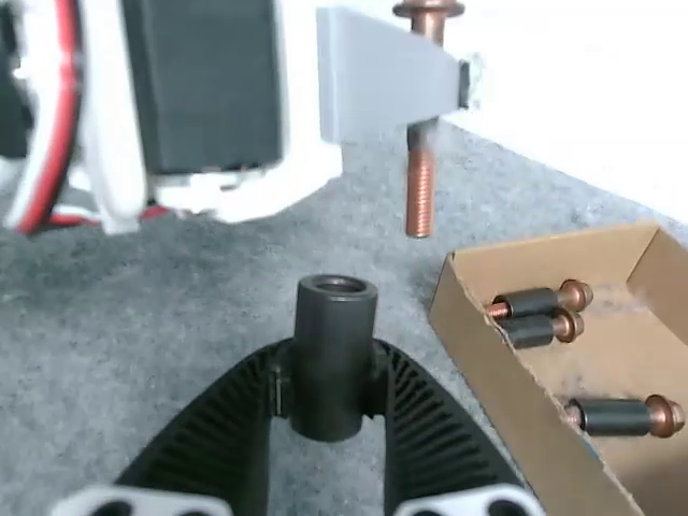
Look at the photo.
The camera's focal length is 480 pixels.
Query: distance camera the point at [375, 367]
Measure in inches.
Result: 4.6 inches
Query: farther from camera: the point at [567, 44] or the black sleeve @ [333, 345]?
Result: the point at [567, 44]
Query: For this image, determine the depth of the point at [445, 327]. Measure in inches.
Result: 10.5 inches
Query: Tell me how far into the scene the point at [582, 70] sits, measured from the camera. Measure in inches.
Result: 16.7 inches
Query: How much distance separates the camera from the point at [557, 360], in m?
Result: 0.280 metres
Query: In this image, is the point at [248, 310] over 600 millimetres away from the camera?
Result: no
